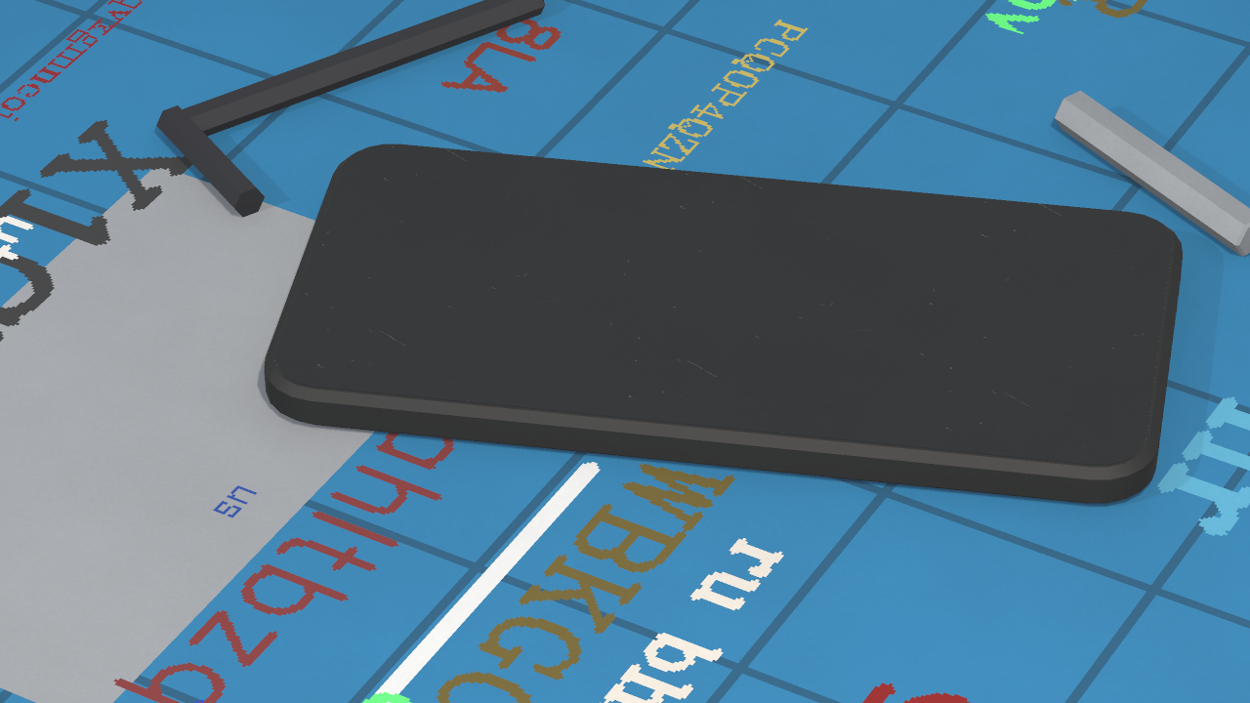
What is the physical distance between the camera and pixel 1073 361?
798mm

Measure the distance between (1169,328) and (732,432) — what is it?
0.081 meters

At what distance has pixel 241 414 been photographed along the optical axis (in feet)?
2.633

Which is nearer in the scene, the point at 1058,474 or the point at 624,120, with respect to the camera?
the point at 1058,474

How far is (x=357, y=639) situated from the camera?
29.83 inches

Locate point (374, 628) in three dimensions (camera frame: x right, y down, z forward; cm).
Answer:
(-4.1, 4.5, 76.0)

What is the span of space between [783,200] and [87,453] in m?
0.134

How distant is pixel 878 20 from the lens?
35.14 inches

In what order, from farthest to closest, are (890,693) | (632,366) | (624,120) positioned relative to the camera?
(624,120)
(632,366)
(890,693)

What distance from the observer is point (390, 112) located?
2.858 ft

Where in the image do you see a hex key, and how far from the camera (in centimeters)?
[318, 82], 87.3 centimeters

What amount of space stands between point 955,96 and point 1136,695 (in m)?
0.166

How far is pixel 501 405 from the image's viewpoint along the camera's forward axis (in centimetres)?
79.1

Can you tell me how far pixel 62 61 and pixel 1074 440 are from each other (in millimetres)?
222

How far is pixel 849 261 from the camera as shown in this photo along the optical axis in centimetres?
82.1

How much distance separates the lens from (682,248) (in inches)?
32.45

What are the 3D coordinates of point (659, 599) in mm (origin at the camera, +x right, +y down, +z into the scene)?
(6, 41, 764)

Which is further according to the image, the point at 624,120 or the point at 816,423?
the point at 624,120
